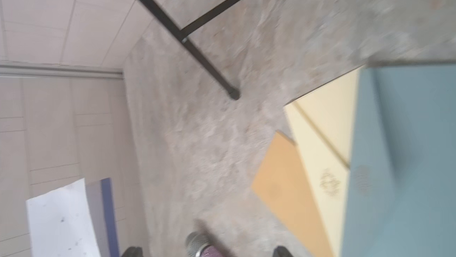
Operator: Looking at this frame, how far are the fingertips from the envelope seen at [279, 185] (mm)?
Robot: 299 mm.
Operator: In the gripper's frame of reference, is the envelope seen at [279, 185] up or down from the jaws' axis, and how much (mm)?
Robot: Down: 159 mm.
